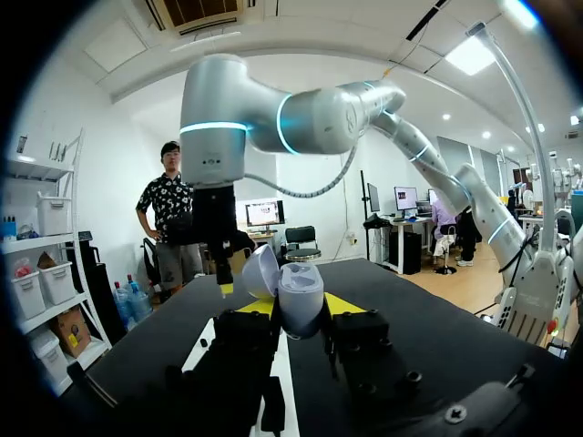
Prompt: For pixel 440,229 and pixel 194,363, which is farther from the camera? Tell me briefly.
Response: Pixel 440,229 is further.

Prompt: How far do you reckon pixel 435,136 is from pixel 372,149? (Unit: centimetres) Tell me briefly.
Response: approx 183 centimeters

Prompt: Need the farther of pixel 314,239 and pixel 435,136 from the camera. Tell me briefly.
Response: Pixel 435,136, by depth.

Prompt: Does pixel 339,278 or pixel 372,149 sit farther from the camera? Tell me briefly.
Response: Pixel 372,149 is deeper.

